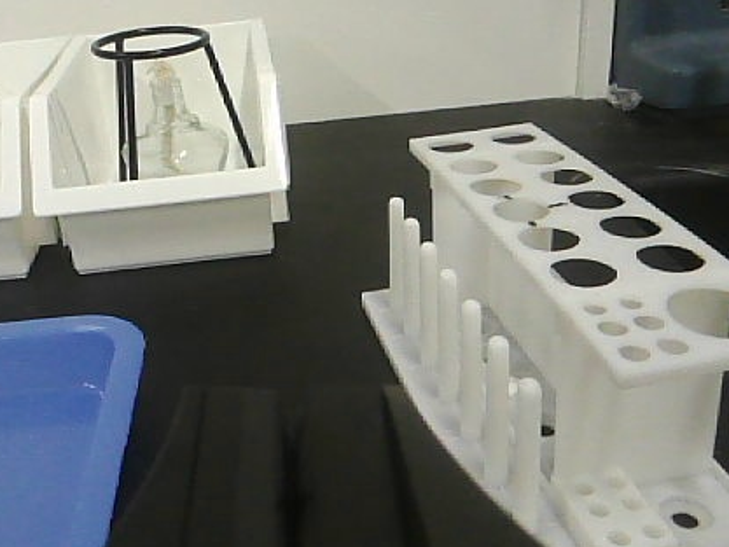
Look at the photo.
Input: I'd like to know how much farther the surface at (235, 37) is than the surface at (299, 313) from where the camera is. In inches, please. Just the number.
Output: 7.8
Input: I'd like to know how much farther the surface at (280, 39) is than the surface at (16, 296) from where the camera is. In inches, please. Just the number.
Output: 9.5
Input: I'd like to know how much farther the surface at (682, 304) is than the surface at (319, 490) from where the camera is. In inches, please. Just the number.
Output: 8.8
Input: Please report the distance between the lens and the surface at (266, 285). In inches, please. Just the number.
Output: 20.8
